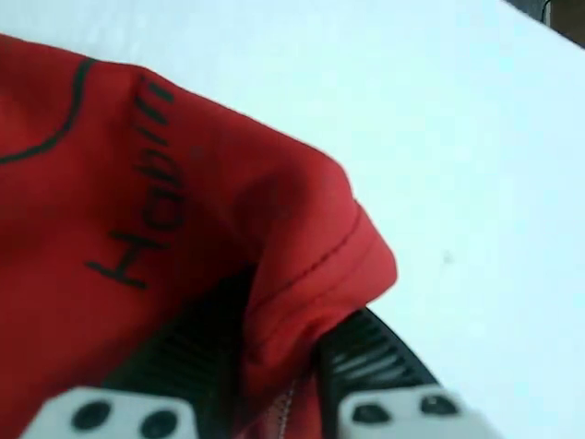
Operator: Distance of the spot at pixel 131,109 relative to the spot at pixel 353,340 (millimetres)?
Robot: About 91 millimeters apart.
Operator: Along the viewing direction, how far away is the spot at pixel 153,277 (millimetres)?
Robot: It's 132 millimeters away.
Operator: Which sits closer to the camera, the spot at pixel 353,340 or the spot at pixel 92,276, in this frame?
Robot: Closer: the spot at pixel 353,340
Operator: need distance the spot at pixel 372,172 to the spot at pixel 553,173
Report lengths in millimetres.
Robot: ~120 millimeters
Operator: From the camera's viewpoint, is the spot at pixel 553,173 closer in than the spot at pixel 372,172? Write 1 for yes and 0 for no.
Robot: 0
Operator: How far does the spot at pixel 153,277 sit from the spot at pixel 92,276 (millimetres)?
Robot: My estimate is 17 millimeters.
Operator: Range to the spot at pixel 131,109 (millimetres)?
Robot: About 125 millimeters.
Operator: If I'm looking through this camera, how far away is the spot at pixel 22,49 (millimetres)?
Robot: Roughly 125 millimeters.
